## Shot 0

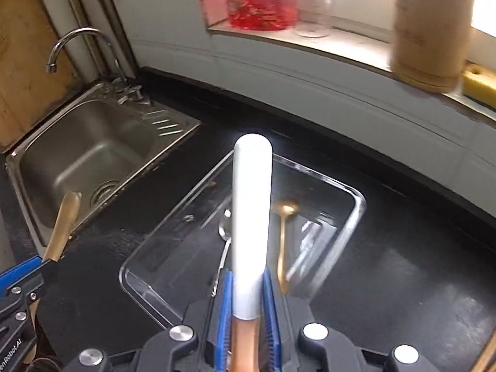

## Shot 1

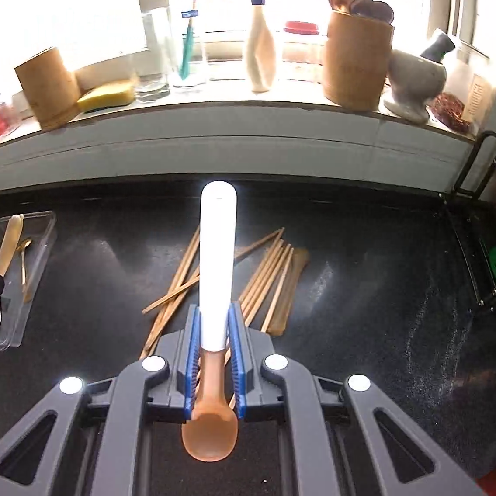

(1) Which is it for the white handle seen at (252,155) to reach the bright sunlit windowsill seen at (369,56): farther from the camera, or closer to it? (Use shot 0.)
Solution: Farther.
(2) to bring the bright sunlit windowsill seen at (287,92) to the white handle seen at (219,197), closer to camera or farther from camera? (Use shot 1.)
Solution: Closer.
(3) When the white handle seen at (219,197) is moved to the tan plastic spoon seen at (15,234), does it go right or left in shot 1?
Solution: Left.
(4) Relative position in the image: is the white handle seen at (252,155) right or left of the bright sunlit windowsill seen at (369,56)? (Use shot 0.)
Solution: Left.
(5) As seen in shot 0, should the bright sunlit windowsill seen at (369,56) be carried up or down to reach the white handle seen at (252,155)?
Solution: Down.
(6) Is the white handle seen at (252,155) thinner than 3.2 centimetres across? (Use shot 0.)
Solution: Yes.
